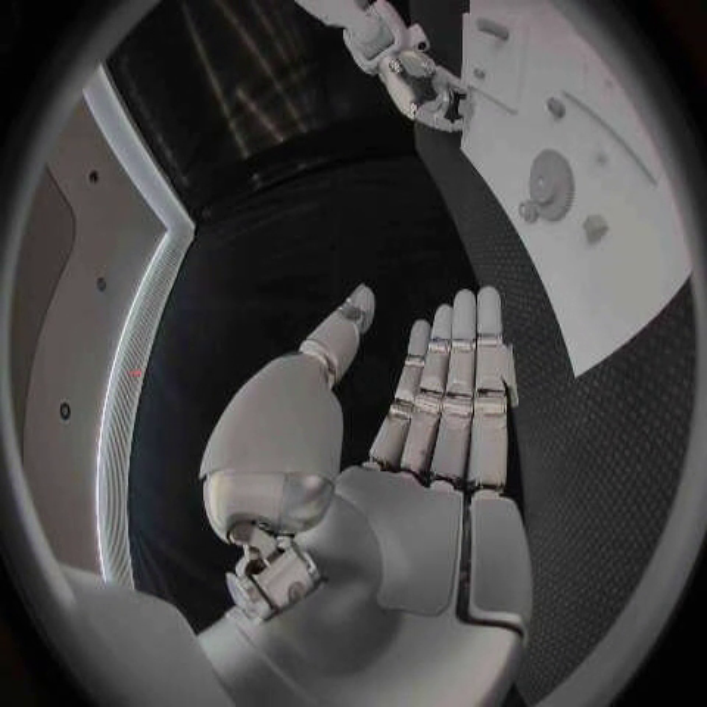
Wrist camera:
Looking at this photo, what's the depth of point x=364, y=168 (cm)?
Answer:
~105.6cm
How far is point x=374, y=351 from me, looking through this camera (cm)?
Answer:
~63.7cm
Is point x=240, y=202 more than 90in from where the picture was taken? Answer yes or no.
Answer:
No
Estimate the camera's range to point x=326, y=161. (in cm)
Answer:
~107.5cm
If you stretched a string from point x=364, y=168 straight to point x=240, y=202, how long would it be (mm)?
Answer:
~898mm
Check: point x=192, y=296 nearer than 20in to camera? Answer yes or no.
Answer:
No
